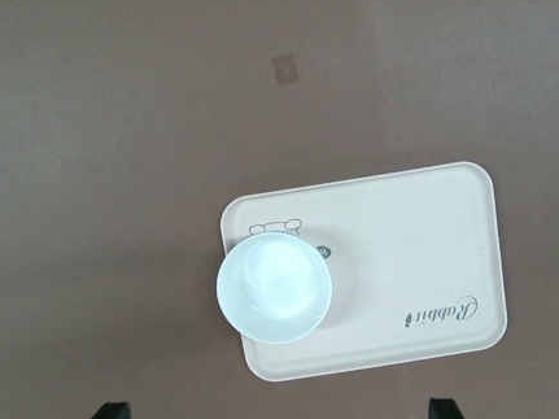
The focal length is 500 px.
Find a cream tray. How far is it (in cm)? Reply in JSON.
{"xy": [427, 254], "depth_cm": 57.2}
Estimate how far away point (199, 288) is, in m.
0.577
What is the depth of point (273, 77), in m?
0.545
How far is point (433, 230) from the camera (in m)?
0.568
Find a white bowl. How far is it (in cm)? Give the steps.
Location: (274, 286)
Endpoints: (217, 288), (331, 288)
Span in pixels = 331 - 217 = 114 px
Real span ≈ 12.0 cm
Distance from the camera = focal length · real span / span in pixels = 500 · 12.0 / 114 = 52.6 cm
